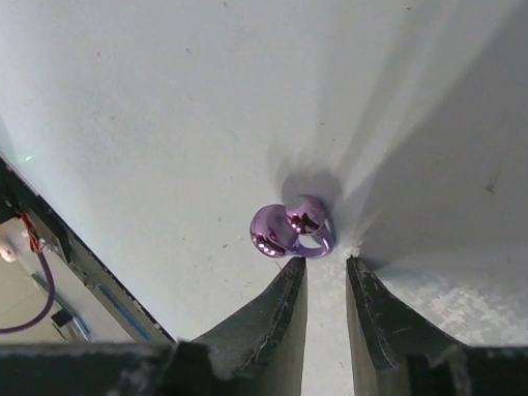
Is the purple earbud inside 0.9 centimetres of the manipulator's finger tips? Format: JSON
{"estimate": false}
